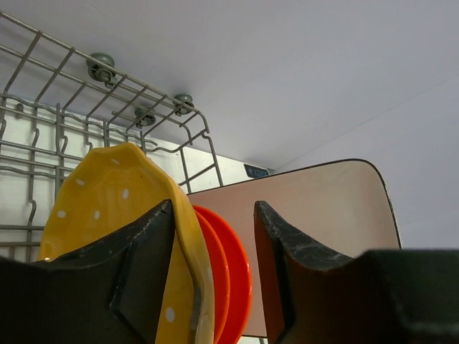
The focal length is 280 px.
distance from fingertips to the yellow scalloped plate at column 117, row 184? 7.4cm
